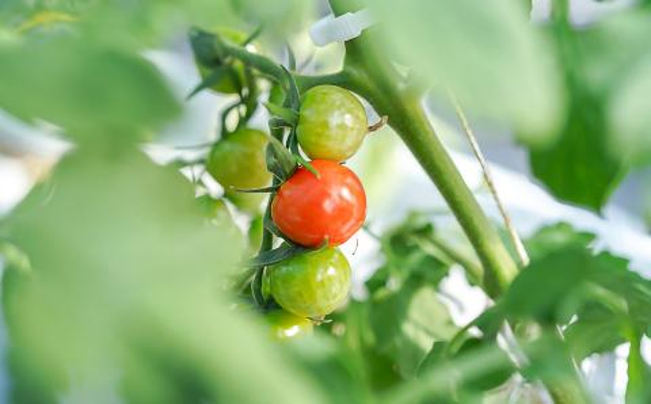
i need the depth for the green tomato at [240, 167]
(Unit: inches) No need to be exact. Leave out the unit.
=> 19
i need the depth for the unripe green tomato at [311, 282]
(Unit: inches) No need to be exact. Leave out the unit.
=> 17
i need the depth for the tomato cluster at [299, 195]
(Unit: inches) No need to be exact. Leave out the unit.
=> 17
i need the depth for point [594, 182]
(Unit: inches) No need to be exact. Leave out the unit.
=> 18
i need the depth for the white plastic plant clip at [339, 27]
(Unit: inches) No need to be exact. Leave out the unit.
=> 17
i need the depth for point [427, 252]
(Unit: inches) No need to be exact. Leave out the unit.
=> 24
